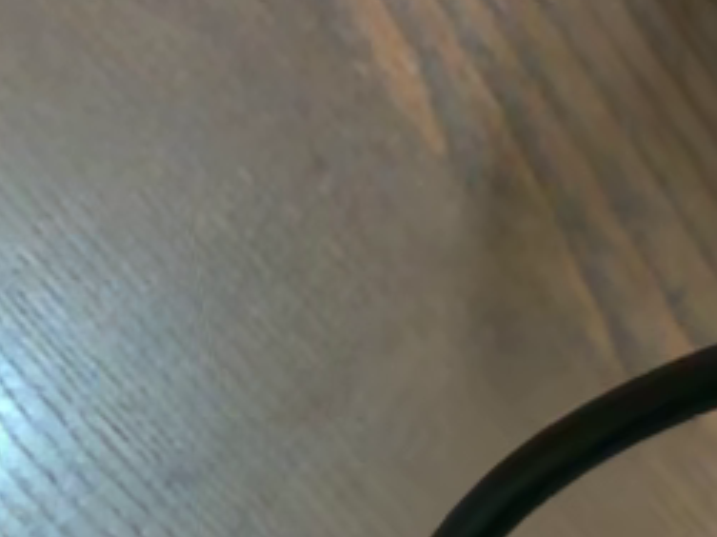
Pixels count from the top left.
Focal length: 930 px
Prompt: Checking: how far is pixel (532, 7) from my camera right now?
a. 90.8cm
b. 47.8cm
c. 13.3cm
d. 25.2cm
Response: d

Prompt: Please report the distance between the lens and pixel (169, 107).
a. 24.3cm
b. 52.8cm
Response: a

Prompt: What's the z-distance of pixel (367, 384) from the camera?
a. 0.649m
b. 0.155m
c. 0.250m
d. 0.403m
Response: c

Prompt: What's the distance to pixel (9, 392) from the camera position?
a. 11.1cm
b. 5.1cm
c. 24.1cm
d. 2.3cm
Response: c

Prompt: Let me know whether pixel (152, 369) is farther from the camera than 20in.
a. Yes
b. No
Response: b

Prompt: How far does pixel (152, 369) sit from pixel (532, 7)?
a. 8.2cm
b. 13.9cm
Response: b

